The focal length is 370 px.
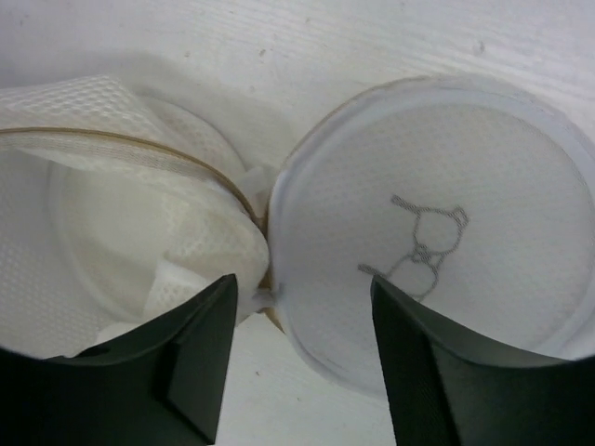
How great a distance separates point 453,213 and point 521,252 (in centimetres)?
3.7

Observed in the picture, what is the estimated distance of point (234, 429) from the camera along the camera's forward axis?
0.879ft

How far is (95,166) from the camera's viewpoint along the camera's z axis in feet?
0.480

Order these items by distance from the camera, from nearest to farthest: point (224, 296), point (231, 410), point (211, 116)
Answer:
point (224, 296), point (211, 116), point (231, 410)

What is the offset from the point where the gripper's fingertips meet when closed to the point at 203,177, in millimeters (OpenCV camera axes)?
(-41, -39, 2)

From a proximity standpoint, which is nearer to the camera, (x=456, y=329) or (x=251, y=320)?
(x=456, y=329)

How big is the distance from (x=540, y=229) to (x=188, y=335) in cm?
16.1

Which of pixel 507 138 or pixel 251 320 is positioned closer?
pixel 507 138

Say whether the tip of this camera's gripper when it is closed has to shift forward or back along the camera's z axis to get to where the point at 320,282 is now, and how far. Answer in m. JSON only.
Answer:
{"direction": "forward", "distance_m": 0.050}

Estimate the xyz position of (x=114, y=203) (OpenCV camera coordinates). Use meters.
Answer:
(-0.117, -0.016, 0.223)

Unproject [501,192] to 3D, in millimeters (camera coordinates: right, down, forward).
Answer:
(91, -17, 168)

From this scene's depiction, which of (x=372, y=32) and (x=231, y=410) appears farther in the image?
(x=231, y=410)

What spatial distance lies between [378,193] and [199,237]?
0.295 feet

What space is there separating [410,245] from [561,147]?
0.078m

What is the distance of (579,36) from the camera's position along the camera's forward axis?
144mm

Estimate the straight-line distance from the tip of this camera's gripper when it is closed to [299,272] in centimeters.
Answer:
4.7

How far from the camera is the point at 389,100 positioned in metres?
0.171

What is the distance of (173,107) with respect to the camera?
0.201 m

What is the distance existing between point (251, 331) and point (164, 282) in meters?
0.086

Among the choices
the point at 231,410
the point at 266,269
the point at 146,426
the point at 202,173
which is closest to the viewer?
the point at 146,426

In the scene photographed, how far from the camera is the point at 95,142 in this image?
0.139 meters

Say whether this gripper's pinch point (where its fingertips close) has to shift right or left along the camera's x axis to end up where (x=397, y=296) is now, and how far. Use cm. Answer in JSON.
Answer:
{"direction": "right", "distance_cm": 3.0}

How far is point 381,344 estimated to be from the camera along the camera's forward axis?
0.128 metres

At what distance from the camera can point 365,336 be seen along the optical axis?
0.209 meters

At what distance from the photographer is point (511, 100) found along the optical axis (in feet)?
0.514

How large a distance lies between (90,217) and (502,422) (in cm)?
24.1

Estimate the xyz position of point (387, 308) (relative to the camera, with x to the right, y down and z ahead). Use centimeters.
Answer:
(2.7, 2.6, 11.9)
